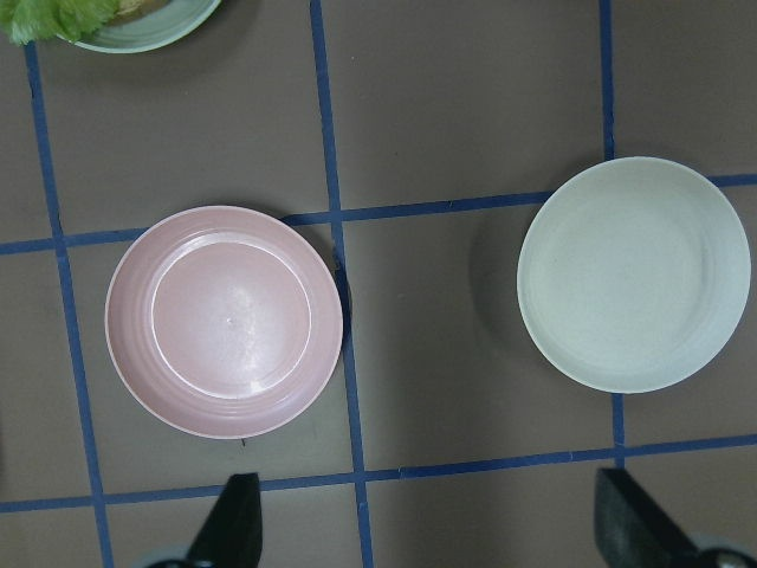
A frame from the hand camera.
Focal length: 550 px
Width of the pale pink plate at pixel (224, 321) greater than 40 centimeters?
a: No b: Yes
a: No
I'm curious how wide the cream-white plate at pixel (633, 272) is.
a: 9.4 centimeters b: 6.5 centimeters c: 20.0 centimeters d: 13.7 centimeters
c: 20.0 centimeters
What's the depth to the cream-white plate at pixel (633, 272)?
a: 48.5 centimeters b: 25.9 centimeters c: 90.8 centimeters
a: 48.5 centimeters
